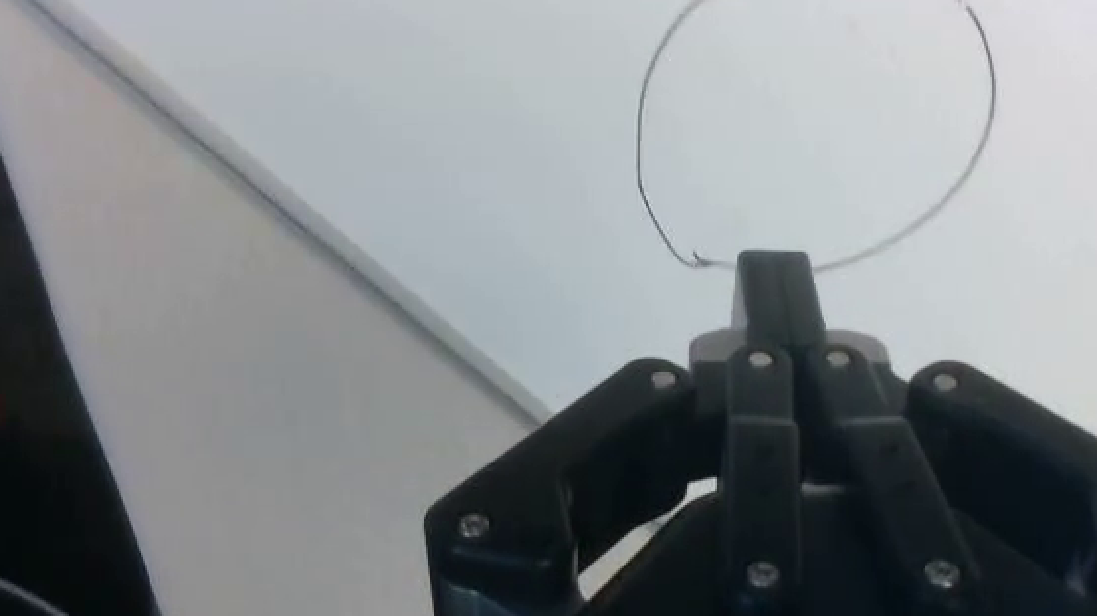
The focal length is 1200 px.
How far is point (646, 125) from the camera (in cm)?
50.0
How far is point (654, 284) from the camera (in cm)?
55.1
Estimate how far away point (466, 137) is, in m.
0.509
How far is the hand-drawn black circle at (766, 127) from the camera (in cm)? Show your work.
Actual span ≈ 14.4 cm
Opposite edges: (636, 127), (991, 127)
Span in pixels = 991 - 636 = 355 px
Depth = focal length · actual span / span in pixels = 1200 · 14.4 / 355 = 48.7 cm
